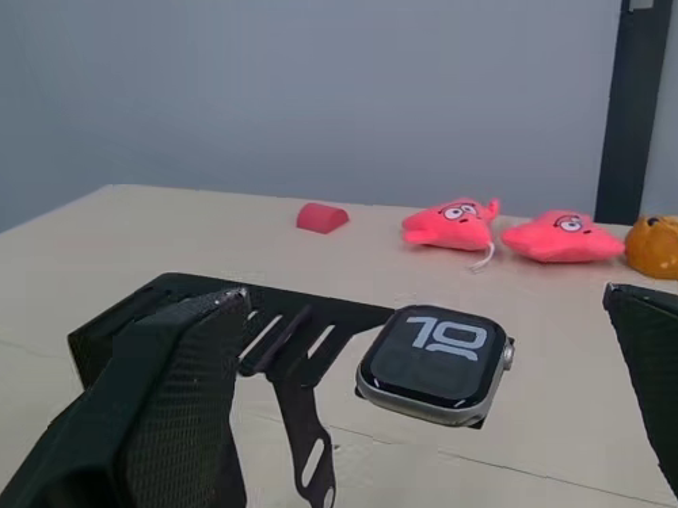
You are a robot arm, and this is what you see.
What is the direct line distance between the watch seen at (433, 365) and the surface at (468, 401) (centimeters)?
1.4 centimeters
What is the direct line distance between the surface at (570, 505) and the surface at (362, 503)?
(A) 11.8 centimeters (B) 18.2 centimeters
(A)
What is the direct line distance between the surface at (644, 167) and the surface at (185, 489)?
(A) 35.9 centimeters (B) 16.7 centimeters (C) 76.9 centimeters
(C)
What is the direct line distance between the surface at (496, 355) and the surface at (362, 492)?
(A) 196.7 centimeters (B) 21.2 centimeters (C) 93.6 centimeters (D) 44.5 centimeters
(B)
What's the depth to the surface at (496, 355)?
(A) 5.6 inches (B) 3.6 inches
(A)
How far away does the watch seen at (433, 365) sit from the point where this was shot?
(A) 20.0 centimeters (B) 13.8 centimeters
(B)
